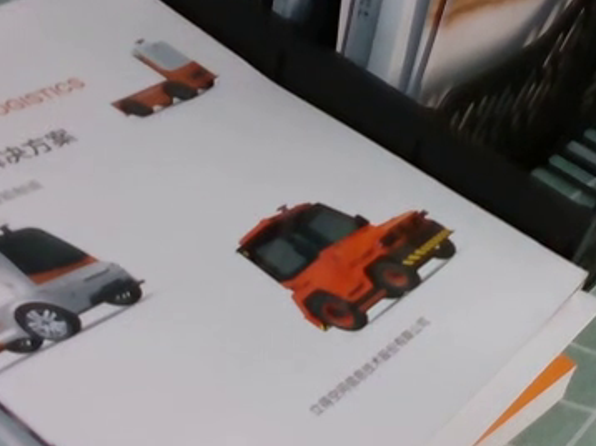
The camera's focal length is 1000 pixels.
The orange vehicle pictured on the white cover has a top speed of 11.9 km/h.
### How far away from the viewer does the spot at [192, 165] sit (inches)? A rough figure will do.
17 in

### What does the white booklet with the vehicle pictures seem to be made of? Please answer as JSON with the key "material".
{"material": "paper"}

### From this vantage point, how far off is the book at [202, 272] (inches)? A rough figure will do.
15 in

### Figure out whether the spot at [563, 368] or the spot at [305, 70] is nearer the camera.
The spot at [563, 368]

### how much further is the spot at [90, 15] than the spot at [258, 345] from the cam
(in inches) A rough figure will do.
6 in

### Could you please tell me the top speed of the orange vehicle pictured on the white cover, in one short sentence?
Its top speed is 11.9 km/h.

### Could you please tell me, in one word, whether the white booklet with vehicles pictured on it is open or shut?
Shut

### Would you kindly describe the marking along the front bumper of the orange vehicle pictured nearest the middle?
A row of yellow marks

